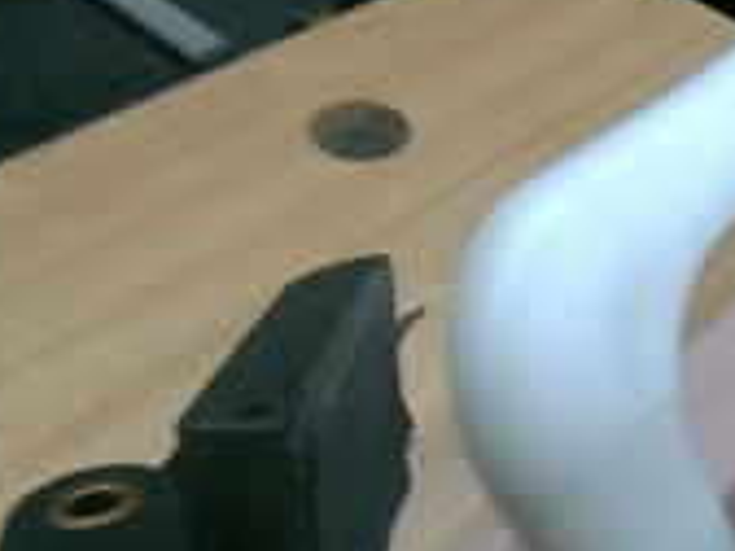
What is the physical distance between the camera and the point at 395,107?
1.664ft

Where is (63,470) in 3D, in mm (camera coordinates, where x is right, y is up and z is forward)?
(-102, -68, 355)

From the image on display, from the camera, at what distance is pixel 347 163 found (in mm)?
474

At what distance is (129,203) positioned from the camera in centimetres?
45.5

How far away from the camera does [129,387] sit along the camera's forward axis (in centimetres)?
38.1

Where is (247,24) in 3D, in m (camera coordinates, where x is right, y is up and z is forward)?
(-0.192, 0.426, 1.749)

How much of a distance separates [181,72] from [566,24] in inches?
46.33

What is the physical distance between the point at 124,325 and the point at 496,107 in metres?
0.221

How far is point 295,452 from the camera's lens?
0.257ft

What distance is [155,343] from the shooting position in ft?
1.299

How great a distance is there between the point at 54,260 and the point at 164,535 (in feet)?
1.230

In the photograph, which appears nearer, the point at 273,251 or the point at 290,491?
the point at 290,491

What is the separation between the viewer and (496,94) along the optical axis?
516mm

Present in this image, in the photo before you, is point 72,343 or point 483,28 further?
point 483,28

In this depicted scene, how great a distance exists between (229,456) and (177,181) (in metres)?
0.397

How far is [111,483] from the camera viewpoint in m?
0.081

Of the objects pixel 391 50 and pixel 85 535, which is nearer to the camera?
pixel 85 535
